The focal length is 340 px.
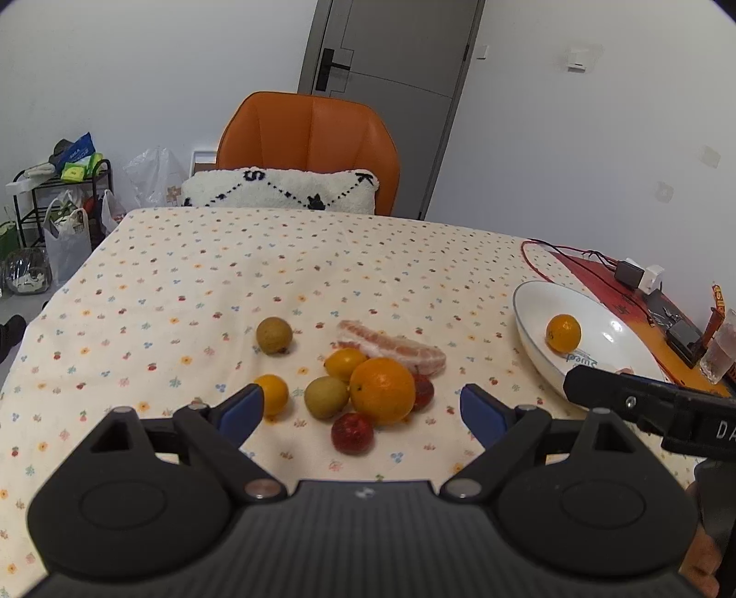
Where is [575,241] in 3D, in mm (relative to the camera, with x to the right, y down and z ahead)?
(748, -233, 1028)

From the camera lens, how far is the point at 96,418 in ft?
0.518

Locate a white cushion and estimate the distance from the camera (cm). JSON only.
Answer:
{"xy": [281, 190], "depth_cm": 72.5}

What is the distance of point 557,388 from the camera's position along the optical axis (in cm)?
25.5

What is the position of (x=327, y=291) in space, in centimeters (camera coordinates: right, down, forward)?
(-3.4, -1.5, 32.7)

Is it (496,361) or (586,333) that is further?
(586,333)

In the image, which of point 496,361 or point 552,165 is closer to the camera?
point 496,361

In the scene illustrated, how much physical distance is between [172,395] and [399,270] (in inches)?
10.97

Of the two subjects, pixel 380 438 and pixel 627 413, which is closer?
pixel 627 413

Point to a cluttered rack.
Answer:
[55, 184]

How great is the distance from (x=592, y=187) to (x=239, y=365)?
1204 millimetres

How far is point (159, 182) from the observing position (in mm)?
1315

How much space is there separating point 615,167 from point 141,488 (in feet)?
4.130

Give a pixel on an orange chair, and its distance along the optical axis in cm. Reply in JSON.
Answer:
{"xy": [308, 138], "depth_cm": 83.4}

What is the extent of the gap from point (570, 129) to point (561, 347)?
1.136 m

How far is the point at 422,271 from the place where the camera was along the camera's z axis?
0.402 meters

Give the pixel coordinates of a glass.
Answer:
[720,354]

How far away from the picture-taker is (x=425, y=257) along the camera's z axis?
0.441 m

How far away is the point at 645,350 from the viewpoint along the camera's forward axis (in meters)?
0.303

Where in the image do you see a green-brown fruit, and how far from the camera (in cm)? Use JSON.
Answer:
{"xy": [325, 397], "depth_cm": 20.1}

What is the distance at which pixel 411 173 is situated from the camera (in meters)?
1.909

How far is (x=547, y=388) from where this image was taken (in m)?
0.275

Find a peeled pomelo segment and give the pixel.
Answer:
(396,351)
